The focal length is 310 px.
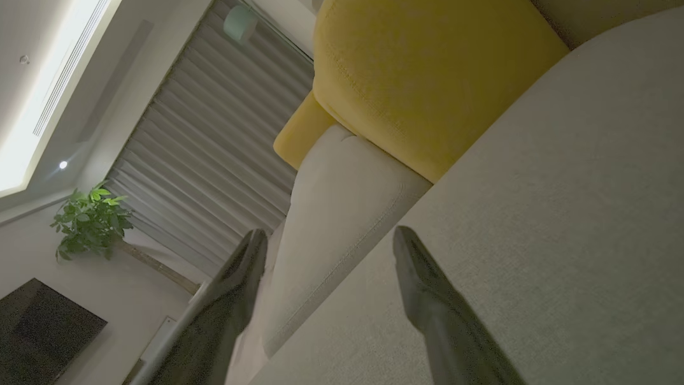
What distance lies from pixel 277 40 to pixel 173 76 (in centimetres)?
127.0

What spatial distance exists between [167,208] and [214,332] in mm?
4502

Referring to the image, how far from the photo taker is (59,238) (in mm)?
2986

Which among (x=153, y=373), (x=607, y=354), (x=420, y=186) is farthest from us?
(x=420, y=186)

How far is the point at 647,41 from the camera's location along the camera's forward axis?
311 mm

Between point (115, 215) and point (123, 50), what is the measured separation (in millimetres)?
1689

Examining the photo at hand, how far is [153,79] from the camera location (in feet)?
11.61

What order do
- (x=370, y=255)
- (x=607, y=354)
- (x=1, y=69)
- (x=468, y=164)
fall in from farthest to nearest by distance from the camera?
(x=1, y=69), (x=370, y=255), (x=468, y=164), (x=607, y=354)

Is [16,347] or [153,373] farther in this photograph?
[16,347]

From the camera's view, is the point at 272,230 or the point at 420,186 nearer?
the point at 420,186

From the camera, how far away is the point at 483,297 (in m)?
0.25

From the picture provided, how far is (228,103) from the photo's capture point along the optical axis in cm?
369.8

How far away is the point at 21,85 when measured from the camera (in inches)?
93.25

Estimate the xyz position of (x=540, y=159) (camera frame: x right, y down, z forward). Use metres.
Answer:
(0.190, -0.031, 0.310)

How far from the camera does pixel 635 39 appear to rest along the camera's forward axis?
1.080 ft

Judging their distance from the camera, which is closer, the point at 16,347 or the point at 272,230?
the point at 16,347

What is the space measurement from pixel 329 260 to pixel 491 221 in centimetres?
44.2

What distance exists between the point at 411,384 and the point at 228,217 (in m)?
4.11

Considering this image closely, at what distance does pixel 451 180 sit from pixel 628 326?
0.933 ft

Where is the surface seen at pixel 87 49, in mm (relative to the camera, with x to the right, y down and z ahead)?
(-2207, -1248, 2620)

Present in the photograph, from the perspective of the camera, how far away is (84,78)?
112.21 inches

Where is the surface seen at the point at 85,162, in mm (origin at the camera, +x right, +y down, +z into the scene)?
(-3182, -382, 3692)

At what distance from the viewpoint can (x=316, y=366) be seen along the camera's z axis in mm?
369
